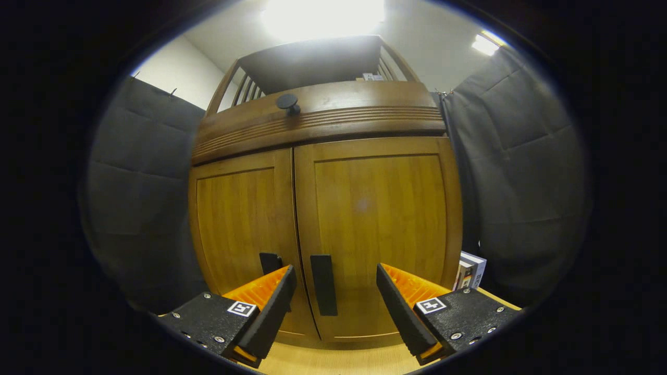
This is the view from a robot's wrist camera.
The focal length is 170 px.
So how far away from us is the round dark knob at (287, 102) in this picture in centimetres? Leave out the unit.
24.3
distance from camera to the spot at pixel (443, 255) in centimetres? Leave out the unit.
22.2
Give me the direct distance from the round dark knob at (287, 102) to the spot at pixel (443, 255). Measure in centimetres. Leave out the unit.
39.9
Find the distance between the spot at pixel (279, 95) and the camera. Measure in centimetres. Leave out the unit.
29.0
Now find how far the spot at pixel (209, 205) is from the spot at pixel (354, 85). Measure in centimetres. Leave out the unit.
41.0
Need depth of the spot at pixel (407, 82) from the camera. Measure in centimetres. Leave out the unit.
26.9
